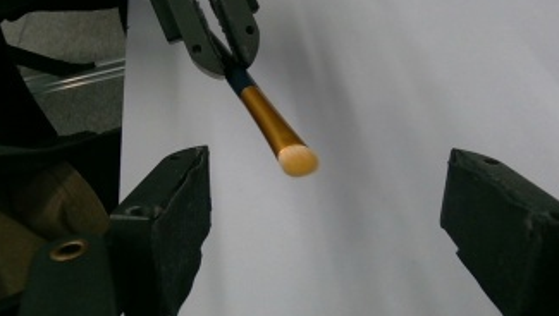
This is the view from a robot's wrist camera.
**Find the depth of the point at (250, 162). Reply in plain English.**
Depth: 0.230 metres.

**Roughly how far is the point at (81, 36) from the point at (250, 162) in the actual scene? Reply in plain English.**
Looks like 1.218 metres.

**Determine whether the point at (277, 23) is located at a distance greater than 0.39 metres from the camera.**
no

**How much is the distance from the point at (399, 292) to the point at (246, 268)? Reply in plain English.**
About 0.077 metres.

